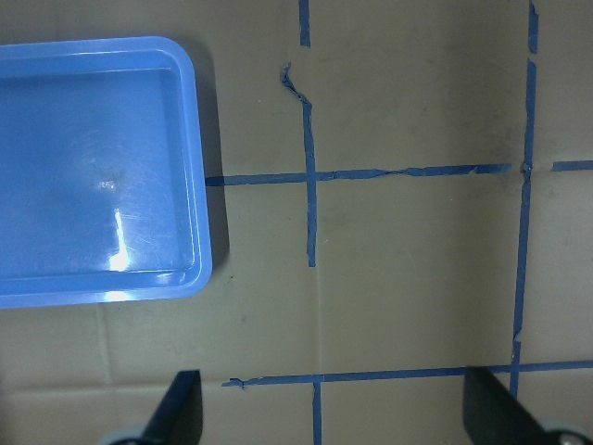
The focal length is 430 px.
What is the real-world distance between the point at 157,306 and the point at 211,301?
6.3cm

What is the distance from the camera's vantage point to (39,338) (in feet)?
1.649

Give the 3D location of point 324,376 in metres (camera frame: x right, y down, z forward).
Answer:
(0.032, 0.185, 0.517)

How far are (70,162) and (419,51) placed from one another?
38.9 centimetres

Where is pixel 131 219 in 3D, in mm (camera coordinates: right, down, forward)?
(-185, -4, 477)

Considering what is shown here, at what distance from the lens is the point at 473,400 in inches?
5.37

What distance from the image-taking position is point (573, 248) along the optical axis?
19.40 inches

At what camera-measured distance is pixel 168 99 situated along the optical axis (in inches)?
17.90

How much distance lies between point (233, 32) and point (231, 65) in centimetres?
3.2

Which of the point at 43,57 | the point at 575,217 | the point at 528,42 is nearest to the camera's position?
the point at 43,57

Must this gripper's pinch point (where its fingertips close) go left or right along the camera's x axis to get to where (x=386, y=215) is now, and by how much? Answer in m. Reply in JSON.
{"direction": "right", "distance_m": 0.087}

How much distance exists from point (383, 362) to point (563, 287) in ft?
0.747

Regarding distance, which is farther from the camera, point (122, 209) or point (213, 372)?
point (213, 372)

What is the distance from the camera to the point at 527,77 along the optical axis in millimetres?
457

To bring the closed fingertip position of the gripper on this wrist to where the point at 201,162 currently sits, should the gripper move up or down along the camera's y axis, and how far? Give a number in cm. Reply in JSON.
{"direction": "up", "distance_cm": 11.9}

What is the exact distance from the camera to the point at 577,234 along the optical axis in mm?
490

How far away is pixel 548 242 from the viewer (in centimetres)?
49.1

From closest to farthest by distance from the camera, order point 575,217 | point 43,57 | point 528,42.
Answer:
point 43,57 < point 528,42 < point 575,217

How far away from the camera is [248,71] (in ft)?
1.480

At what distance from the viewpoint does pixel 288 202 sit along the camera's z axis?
1.566ft

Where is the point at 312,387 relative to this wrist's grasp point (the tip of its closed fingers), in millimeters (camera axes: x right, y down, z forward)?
(5, 142, 359)

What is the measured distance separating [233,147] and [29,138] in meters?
0.219

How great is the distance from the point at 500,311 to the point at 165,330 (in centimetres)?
39.3

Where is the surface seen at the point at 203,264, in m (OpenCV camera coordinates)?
(-0.101, 0.045, 0.457)

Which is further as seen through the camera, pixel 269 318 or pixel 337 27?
pixel 269 318

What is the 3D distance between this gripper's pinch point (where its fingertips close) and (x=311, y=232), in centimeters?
32.7

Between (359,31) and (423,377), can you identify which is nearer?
(359,31)
